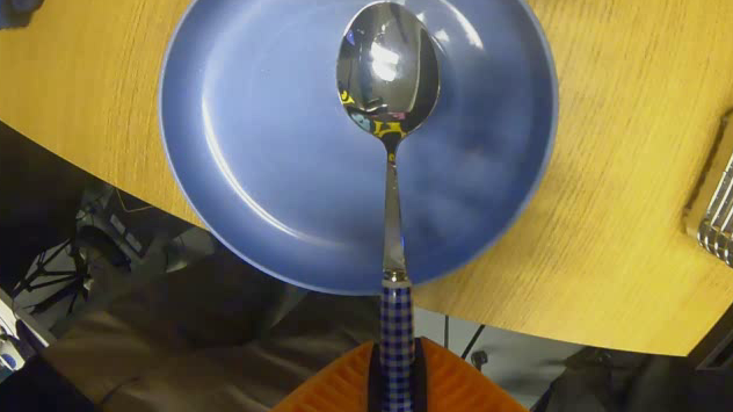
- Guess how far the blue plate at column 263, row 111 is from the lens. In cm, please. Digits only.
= 20.5
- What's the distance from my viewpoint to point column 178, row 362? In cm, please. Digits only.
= 26.2
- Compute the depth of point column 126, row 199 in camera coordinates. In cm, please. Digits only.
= 86.7
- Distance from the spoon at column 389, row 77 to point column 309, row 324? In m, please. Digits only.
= 0.352
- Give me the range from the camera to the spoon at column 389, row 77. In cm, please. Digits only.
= 13.2
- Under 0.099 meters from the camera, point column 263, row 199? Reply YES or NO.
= NO
